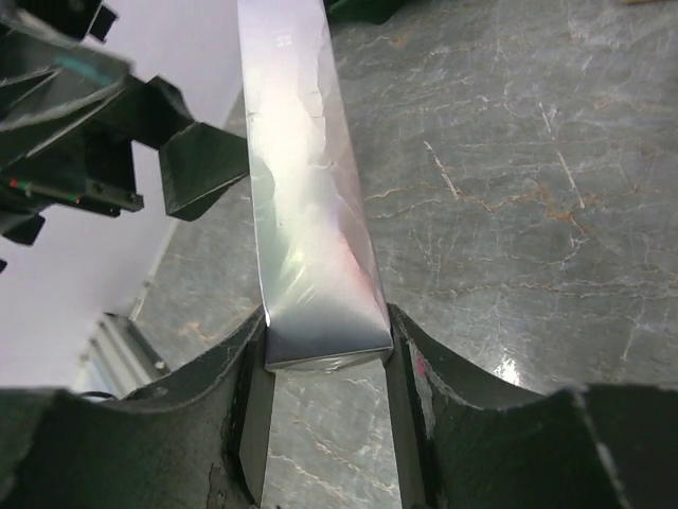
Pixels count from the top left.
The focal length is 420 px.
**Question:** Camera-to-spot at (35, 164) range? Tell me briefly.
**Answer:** 19.1 cm.

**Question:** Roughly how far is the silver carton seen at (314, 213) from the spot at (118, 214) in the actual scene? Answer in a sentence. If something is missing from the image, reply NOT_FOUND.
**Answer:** My estimate is 16.4 cm.

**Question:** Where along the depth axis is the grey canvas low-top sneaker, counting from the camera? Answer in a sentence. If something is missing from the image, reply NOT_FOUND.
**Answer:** NOT_FOUND

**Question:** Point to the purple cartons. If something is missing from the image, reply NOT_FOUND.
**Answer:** NOT_FOUND

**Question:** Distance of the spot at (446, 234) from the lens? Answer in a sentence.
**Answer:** That's 32.3 cm.

